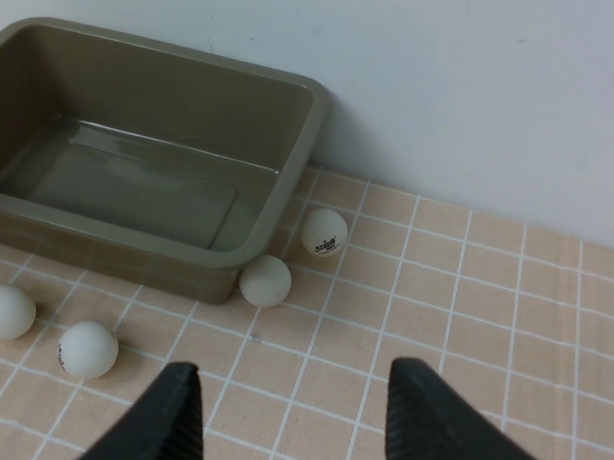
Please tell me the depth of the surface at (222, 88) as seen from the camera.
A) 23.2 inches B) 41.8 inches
A
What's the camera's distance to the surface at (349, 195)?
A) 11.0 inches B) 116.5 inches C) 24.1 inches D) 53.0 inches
C
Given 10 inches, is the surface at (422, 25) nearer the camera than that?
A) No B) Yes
A
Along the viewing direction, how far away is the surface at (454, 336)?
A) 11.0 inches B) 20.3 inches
B
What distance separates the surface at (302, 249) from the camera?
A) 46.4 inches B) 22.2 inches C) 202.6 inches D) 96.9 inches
B
